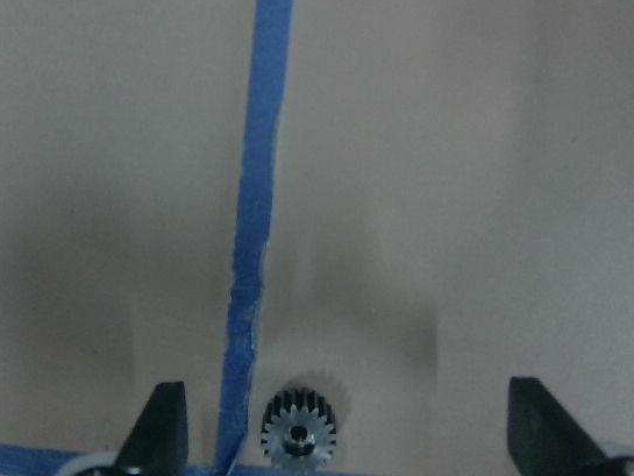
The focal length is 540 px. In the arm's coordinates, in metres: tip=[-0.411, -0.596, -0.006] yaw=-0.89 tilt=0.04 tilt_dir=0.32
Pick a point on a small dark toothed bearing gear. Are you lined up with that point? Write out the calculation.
Small dark toothed bearing gear: at (300, 430)
Going straight down, the gripper lands at: (343, 387)
Error right in the picture: about -0.013 m
Error up in the picture: about -0.010 m
Picture right, in the arm's axes = (cos(yaw), sin(yaw)) = (cos(-0.89), sin(-0.89)) = (0.629, -0.777)
Picture up, in the arm's axes = (-sin(yaw), cos(yaw)) = (0.777, 0.629)
Move = error right * picture right + error up * picture up = -0.013 * (0.629, -0.777) + (-0.010) * (0.777, 0.629) = (-0.016, 0.004) m
Goal = tip + move = (-0.411, -0.596) + (-0.016, 0.004) = (-0.427, -0.592) m
Length of the move = sqrt((-0.016)^2 + 0.004^2) = 0.016 m
Lined up (within 0.02 m)? 0.016 < 0.02, so yes
